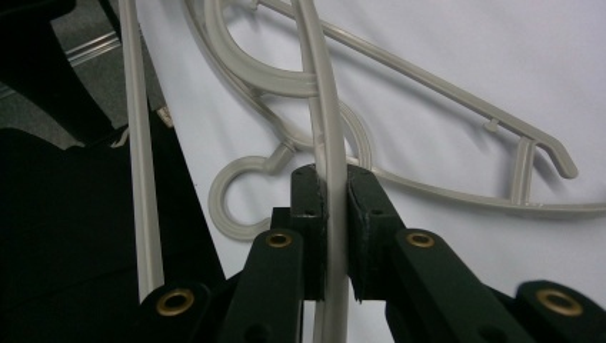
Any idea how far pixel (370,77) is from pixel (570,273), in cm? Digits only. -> 19.5
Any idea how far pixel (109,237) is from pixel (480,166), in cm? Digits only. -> 30.9
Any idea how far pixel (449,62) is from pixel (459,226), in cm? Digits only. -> 14.1
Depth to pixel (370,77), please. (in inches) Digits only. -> 10.4
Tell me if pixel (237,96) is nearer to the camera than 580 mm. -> Yep.
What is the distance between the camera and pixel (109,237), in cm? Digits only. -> 27.1
